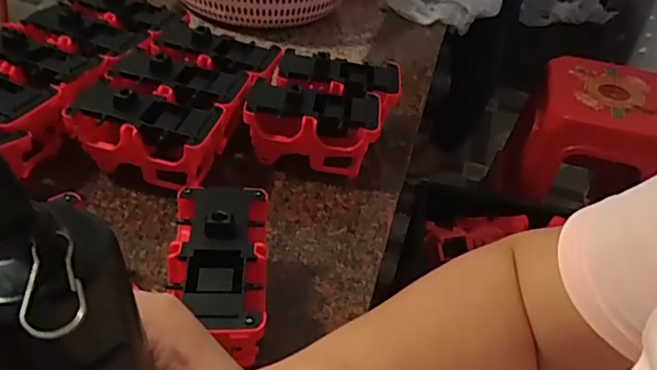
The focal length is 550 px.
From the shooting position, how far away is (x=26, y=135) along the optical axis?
1.807 feet

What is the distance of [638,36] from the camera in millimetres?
1919

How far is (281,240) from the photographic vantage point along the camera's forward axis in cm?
58.9

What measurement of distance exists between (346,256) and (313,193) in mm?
104

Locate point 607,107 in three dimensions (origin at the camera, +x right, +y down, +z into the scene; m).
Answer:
(0.614, -0.170, 1.208)

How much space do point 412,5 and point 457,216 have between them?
473 millimetres

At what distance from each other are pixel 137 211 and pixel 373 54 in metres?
0.494

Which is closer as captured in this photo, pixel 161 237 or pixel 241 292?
pixel 241 292

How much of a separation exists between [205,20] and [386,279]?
34.79 inches

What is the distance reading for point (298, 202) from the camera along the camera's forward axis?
0.637 meters

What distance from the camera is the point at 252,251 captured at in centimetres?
45.9

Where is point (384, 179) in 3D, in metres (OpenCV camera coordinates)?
(0.070, -0.007, 0.693)

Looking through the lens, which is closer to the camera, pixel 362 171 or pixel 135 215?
pixel 135 215

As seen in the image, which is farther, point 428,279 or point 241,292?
point 241,292

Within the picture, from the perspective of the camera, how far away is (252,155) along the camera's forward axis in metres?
0.683

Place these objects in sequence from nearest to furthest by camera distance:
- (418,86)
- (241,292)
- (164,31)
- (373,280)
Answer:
(241,292), (373,280), (164,31), (418,86)

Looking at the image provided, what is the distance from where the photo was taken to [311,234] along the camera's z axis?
60.0 cm

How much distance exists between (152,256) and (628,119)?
103.9 cm

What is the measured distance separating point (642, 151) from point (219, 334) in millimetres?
1086

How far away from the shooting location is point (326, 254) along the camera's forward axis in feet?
1.904

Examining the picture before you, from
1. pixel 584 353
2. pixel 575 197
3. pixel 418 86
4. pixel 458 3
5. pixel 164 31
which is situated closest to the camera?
pixel 584 353

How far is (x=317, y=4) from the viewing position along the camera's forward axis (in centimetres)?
91.5

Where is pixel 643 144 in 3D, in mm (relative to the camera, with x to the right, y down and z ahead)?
(661, -85, 1153)
